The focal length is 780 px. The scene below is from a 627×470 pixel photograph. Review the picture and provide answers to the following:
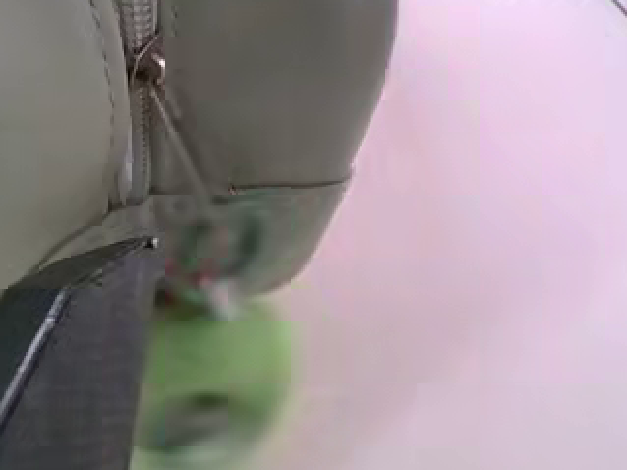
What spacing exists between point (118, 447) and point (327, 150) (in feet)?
0.221

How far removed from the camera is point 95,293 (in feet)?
0.260

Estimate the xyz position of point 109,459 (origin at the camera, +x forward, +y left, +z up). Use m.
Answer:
(0.080, 0.021, -0.023)

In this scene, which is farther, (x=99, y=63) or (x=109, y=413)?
(x=99, y=63)

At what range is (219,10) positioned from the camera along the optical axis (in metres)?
0.114

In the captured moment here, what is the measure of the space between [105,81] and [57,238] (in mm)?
24

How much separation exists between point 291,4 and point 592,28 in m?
0.218

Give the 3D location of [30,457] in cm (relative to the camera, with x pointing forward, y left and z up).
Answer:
(6.4, 2.3, -1.8)

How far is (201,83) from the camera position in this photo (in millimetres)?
120

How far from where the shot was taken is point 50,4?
9.9cm

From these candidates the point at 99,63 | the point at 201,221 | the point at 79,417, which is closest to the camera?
the point at 79,417

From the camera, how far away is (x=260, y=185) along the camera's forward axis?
136mm

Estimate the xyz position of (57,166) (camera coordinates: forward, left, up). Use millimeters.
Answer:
(103, 34, 9)

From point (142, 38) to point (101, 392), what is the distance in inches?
2.17

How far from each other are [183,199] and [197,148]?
1.0 cm

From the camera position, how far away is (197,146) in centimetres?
12.7

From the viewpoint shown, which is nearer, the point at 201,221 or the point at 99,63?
the point at 99,63

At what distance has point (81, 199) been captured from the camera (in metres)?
0.106

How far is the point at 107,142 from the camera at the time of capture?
0.362ft

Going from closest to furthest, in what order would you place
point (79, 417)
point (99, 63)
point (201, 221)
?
point (79, 417) → point (99, 63) → point (201, 221)

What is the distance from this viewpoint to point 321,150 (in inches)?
5.31

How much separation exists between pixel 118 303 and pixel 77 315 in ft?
0.035
